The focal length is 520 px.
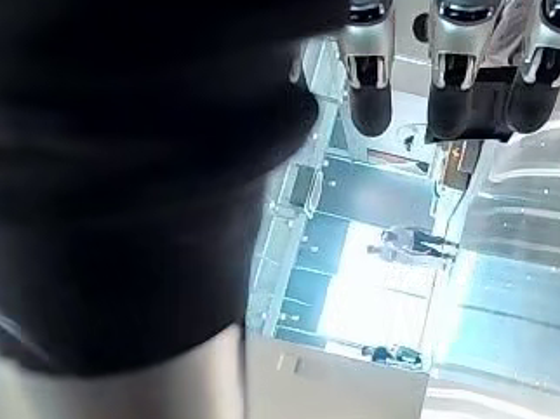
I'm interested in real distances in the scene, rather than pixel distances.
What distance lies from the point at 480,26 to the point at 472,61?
1.6 centimetres

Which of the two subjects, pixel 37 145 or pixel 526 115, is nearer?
pixel 37 145

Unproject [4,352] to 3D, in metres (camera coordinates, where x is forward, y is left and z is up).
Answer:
(0.072, 0.034, -0.018)

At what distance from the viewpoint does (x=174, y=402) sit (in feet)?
0.247

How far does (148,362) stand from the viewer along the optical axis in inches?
2.81

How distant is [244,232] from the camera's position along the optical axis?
69 mm

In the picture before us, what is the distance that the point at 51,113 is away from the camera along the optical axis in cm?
5.4

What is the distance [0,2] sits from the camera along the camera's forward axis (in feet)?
0.161

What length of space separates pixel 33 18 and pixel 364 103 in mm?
136

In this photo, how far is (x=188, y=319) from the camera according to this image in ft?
0.231

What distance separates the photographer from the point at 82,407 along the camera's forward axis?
0.074 metres

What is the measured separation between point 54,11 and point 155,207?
21mm

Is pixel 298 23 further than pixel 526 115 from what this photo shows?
No

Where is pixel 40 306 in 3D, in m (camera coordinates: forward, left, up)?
(0.066, 0.027, -0.011)

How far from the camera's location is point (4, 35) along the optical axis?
0.166 feet

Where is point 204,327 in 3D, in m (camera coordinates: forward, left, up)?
(0.072, 0.010, -0.015)

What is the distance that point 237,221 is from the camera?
6.7 cm

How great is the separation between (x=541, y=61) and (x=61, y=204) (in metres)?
0.134

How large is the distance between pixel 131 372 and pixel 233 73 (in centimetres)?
4.1
